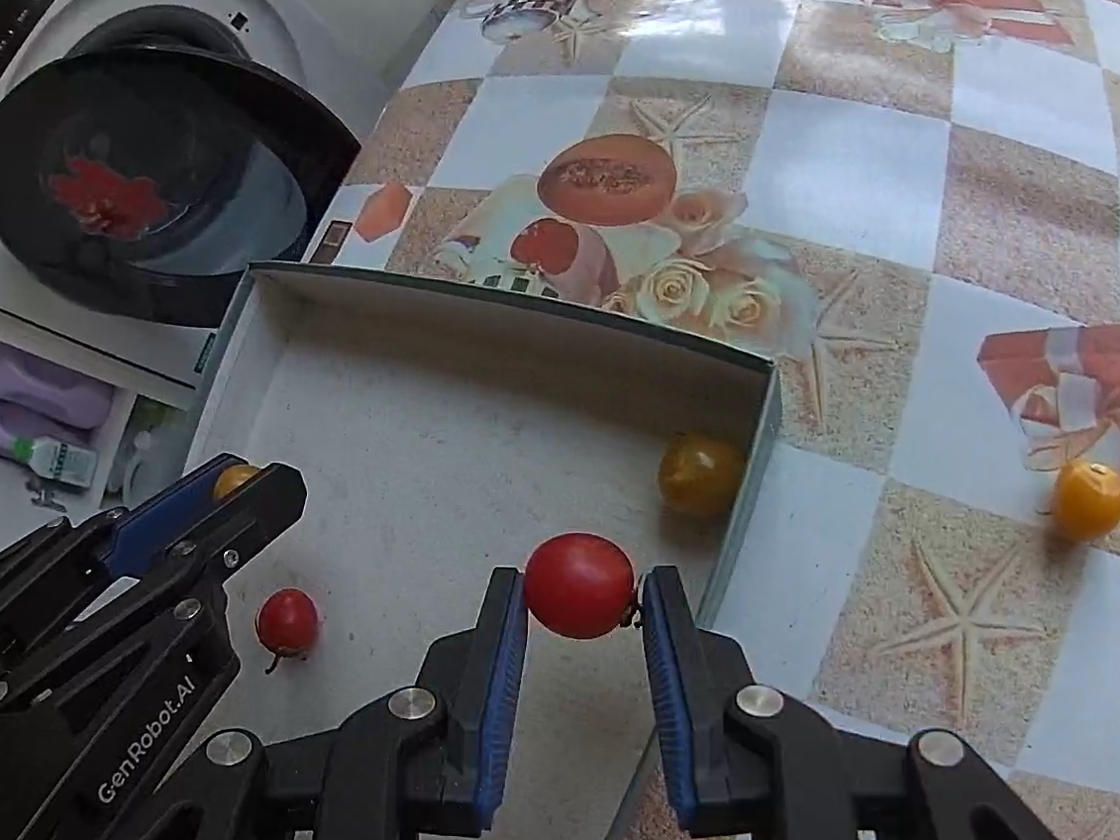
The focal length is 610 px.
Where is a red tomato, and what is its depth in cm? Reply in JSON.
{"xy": [579, 572], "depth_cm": 11.1}
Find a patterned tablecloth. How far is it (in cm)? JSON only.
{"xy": [894, 175], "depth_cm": 16.5}
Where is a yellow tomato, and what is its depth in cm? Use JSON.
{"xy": [1089, 499], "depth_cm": 11.1}
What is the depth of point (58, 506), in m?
0.636
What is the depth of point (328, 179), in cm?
49.6
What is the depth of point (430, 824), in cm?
6.3
